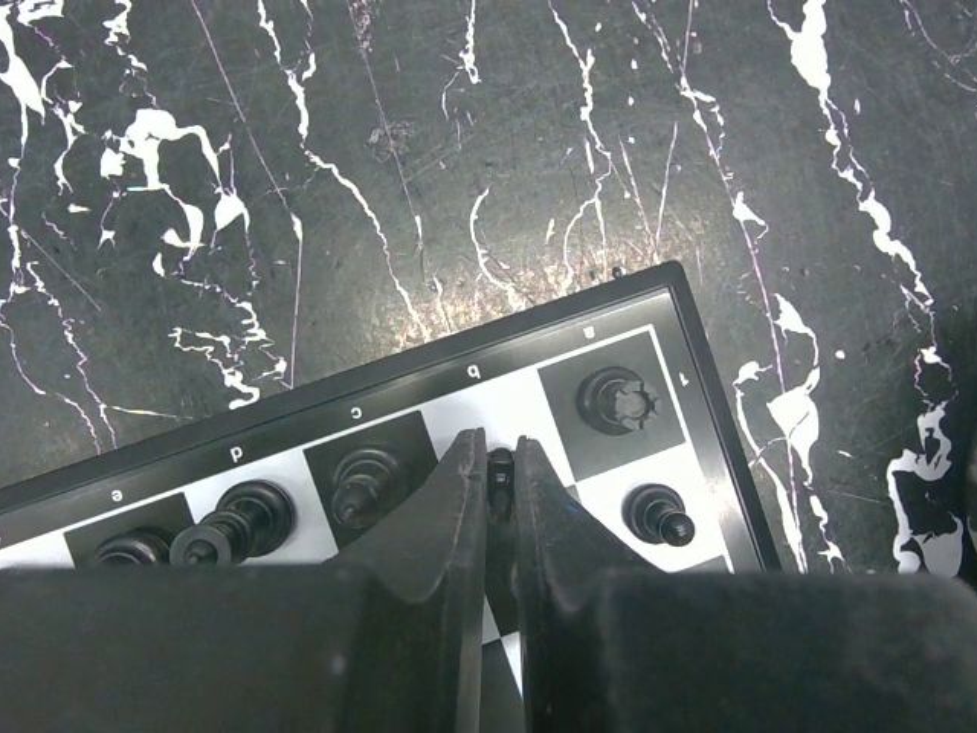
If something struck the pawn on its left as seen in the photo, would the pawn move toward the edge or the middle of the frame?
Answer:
The edge
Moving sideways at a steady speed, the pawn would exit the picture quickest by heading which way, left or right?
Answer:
Right
